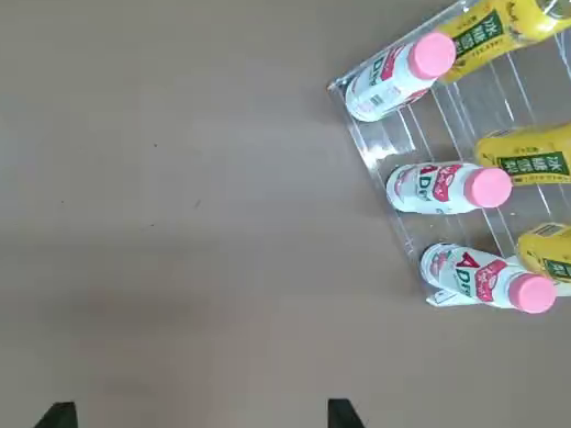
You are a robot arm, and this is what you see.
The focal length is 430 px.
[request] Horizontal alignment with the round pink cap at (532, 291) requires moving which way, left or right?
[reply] Right.
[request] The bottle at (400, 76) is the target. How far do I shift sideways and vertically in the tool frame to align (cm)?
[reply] Right: 17.9 centimeters, then up: 20.2 centimeters.
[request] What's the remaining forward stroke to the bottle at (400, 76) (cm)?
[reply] 29.6 centimeters.
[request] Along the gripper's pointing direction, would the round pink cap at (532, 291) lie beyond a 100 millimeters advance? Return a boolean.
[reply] True
